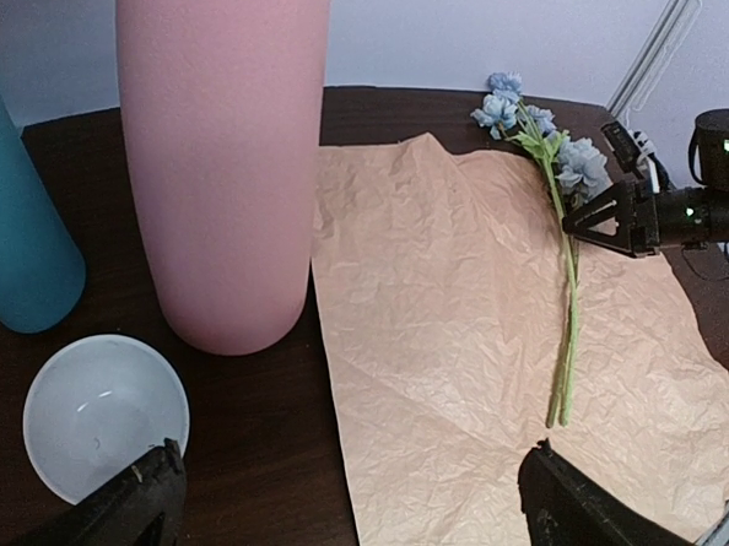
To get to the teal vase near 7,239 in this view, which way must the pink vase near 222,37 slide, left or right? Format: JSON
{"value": "left"}
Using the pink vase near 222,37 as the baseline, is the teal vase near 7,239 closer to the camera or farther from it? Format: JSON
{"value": "farther"}
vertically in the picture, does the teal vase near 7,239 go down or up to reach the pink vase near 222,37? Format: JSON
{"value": "up"}
